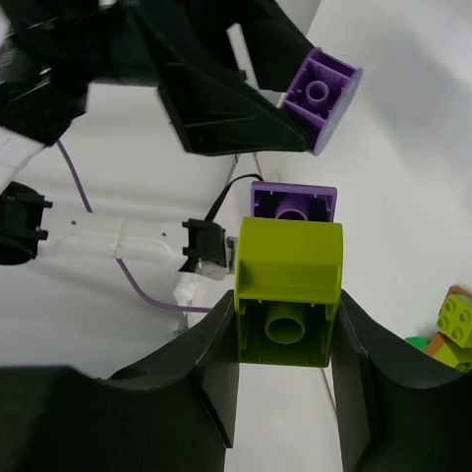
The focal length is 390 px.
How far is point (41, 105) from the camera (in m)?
0.29
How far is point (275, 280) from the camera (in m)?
0.12
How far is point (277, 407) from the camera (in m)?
0.62
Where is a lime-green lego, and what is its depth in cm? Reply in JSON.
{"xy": [289, 261], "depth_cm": 11.5}
